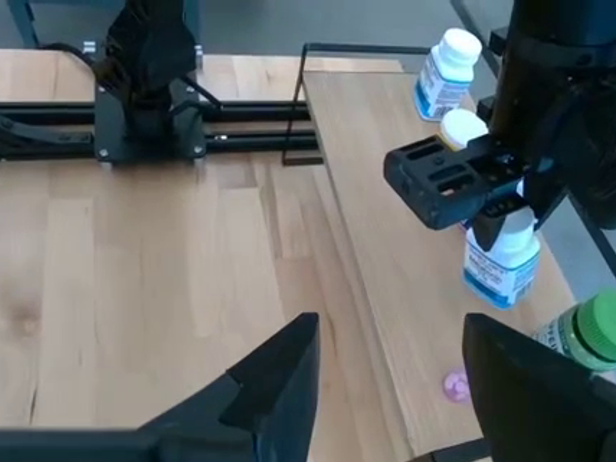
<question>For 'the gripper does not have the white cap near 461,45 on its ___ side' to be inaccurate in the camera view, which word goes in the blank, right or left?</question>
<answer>right</answer>
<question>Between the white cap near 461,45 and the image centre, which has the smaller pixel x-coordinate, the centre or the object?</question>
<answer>the centre</answer>
